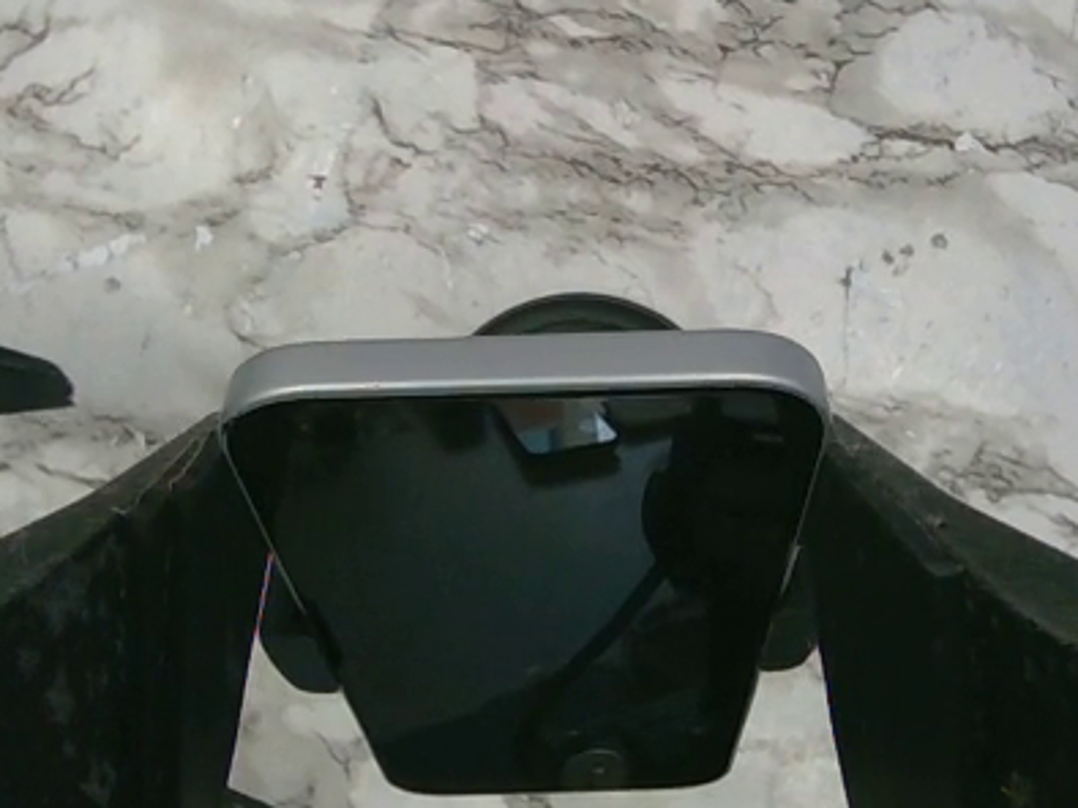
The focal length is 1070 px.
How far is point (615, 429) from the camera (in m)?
0.122
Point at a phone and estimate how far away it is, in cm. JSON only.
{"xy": [522, 580], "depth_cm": 14.5}
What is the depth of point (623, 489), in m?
0.131
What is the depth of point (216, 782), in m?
0.122
